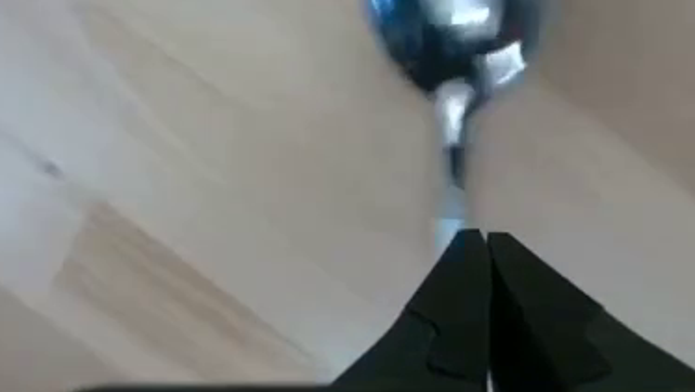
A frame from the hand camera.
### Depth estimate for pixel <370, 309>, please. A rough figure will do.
15 centimetres, roughly.

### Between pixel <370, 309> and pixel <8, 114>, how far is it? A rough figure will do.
Around 11 centimetres.

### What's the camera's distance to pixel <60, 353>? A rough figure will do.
The depth is 20 centimetres.

